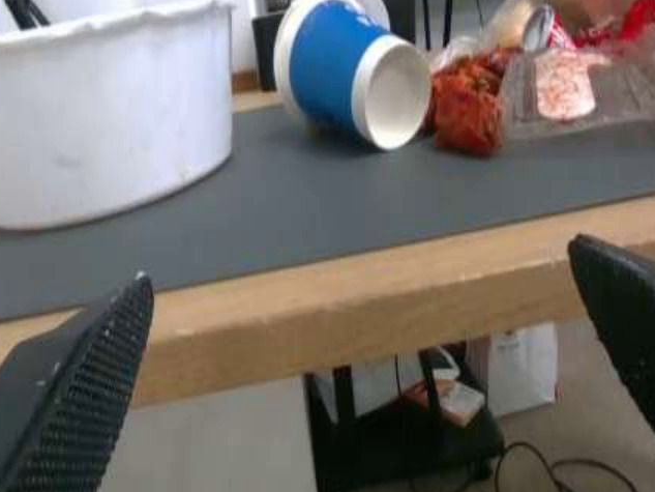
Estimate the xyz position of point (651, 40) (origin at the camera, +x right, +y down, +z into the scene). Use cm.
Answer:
(24.2, -11.5, 37.7)

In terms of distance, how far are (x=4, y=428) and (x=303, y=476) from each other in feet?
3.267

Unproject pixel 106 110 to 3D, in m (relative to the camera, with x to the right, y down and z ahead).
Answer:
(-0.129, -0.059, 0.288)

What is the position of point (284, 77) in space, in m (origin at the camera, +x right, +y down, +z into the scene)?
(-0.034, -0.100, 0.396)

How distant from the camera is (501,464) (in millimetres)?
1169

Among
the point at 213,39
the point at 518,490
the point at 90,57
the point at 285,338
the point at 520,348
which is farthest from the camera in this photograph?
the point at 520,348

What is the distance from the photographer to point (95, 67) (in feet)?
0.907

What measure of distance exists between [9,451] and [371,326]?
141 millimetres

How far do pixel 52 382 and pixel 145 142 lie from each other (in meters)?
0.246

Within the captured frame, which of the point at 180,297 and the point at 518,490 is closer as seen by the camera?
the point at 180,297

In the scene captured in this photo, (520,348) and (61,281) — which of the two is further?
(520,348)

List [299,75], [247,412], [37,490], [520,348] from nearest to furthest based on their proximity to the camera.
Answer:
[37,490] < [299,75] < [247,412] < [520,348]

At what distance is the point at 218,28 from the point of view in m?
0.335

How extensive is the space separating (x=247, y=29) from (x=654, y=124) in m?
0.573

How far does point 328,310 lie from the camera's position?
0.192 metres

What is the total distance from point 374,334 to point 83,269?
6.03 inches

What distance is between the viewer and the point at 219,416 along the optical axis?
95.4 centimetres

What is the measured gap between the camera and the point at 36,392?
77 millimetres

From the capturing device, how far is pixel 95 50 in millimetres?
273

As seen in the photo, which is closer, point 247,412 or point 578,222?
point 578,222

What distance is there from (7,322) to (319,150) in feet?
0.713

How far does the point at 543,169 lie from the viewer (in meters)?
0.274

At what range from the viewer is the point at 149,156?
0.311 meters
